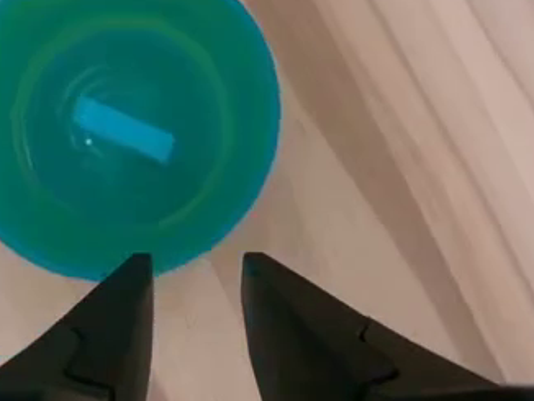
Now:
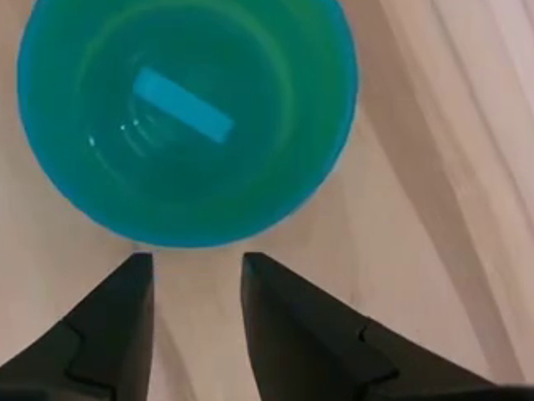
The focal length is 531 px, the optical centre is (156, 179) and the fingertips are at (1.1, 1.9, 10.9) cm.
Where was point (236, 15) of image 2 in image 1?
[164, 32]
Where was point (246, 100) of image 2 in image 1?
[185, 115]
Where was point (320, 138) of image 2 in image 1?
[257, 141]
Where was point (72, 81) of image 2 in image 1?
[7, 120]
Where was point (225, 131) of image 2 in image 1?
[167, 149]
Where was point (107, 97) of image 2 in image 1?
[46, 128]
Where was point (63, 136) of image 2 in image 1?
[3, 175]
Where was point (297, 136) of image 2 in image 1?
[237, 144]
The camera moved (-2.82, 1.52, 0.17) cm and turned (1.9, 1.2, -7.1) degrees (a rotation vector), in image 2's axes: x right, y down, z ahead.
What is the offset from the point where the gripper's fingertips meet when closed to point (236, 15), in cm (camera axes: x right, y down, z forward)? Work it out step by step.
Match in image 1: (164, 32)
Lens distortion: small
Without the rotation = (164, 32) rotated by (-1.9, -1.2, 7.1) degrees = (170, 52)
Disparity in x = 170 - 236 = -66 px
Pixels from centre = 170 - 156 = 14 px
Depth = (focal length · move right - pixels from centre · move ahead) / disparity = (531 · (-2.82) - 14 · 0.17) / (-66) = (-1497.42 - 2.38) / (-66) = -1499.8 / (-66) = 22.7 cm
Right of the camera = (x - centre x) · depth / focal length = (236 - 156) · 22.7 / 531 = 3.4 cm
Down from the camera = (y - centre y) · depth / focal length = (15 - 179) · 22.7 / 531 = -7.0 cm
Offset = (right, down, depth) - fingertips = (3.4, -7.0, 22.7) - (1.1, 1.9, 10.9) = (2.3, -8.9, 11.8) cm
Would closing now pinch that exact spot? no
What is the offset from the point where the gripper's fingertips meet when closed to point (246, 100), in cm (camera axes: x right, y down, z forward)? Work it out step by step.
Match in image 1: (185, 115)
Lens distortion: small
Without the rotation = (185, 115) rotated by (-1.9, -1.2, 7.1) degrees = (180, 136)
Disparity in x = 180 - 246 = -66 px
Pixels from centre = 180 - 156 = 24 px
Depth = (focal length · move right - pixels from centre · move ahead) / disparity = (531 · (-2.82) - 24 · 0.17) / (-66) = (-1497.42 - 4.08) / (-66) = -1501.5 / (-66) = 22.8 cm
Right of the camera = (x - centre x) · depth / focal length = (246 - 156) · 22.8 / 531 = 3.9 cm
Down from the camera = (y - centre y) · depth / focal length = (100 - 179) · 22.8 / 531 = -3.4 cm
Offset = (right, down, depth) - fingertips = (3.9, -3.4, 22.8) - (1.1, 1.9, 10.9) = (2.8, -5.3, 11.9) cm
Would closing now pinch that exact spot? no
